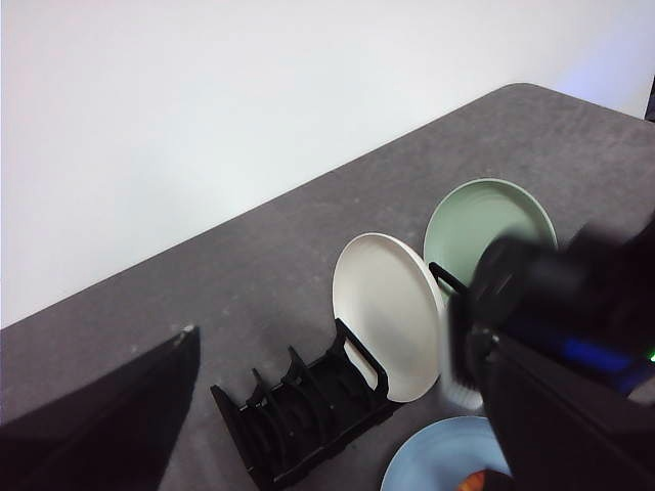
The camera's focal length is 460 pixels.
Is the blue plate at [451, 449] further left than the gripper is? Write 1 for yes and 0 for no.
0
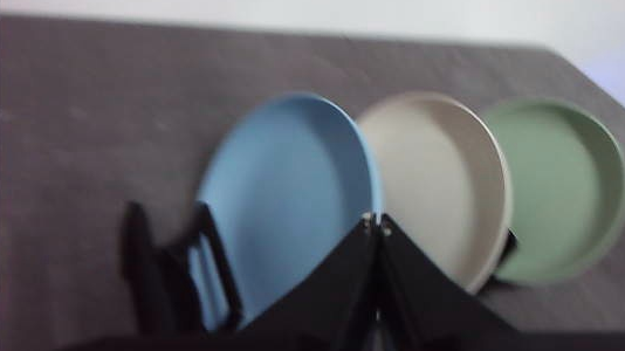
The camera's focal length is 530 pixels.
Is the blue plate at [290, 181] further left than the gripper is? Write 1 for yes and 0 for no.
1
